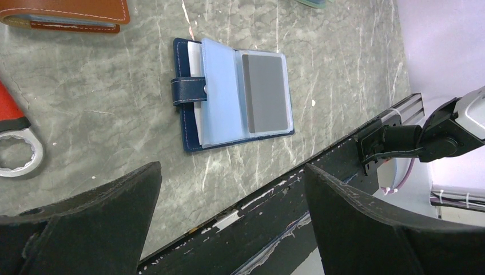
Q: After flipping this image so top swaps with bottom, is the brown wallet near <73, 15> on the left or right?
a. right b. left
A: b.
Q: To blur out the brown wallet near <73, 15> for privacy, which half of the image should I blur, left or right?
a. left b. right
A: a.
